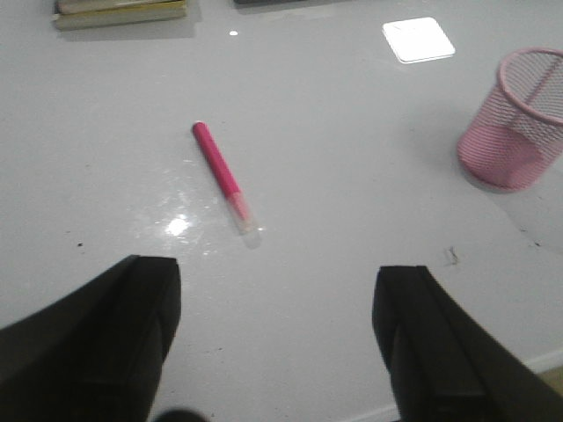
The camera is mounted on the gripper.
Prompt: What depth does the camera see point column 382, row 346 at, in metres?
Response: 0.104 metres

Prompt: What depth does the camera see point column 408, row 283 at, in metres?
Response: 0.102 metres

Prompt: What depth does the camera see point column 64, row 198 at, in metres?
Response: 0.390 metres

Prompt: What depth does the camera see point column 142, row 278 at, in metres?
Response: 0.102 metres

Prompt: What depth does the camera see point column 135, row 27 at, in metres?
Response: 0.526 metres

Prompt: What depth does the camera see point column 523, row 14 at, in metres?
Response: 0.559 metres

